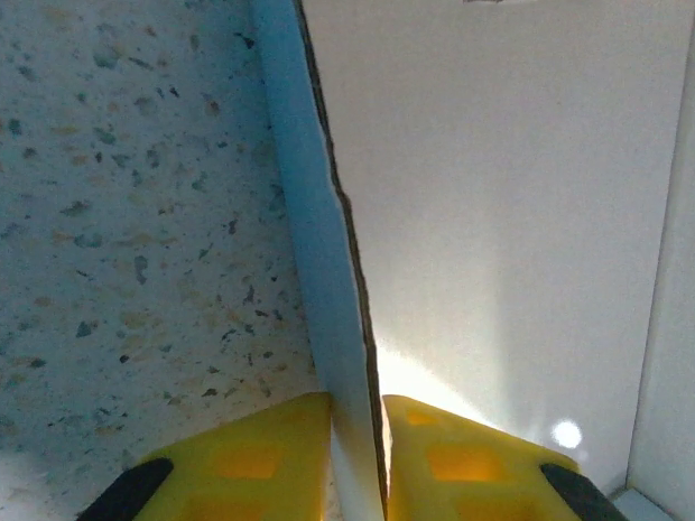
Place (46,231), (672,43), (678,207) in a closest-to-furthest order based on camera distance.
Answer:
(46,231), (672,43), (678,207)

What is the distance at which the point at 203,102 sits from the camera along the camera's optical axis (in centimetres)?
7.3

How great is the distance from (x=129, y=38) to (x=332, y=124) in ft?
0.119

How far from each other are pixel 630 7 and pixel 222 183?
115 mm

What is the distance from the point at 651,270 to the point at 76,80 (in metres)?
0.175

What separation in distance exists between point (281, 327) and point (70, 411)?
4.0 centimetres

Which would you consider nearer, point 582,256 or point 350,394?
point 350,394

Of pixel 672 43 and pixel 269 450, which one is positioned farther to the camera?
pixel 672 43

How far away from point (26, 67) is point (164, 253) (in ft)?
0.109

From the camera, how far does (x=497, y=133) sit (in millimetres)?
102

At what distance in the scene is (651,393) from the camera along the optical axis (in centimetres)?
17.5

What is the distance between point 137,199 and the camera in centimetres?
7.2

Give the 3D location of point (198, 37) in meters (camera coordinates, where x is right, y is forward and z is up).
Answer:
(-0.024, 0.070, 0.036)

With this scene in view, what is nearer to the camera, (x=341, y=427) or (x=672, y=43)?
(x=341, y=427)

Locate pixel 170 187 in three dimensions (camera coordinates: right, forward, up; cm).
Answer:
(-3.0, 7.4, 1.2)

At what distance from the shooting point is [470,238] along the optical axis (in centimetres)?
10.7

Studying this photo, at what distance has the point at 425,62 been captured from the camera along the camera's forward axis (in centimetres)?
8.9

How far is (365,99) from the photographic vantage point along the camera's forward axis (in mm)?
85

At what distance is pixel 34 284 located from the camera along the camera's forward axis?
69 millimetres

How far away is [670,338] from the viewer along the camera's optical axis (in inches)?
6.48

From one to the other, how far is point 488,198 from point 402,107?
0.033m

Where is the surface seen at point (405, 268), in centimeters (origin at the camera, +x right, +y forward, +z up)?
(1.3, 10.1, -0.2)

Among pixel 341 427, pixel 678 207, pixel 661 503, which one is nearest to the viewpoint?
pixel 341 427
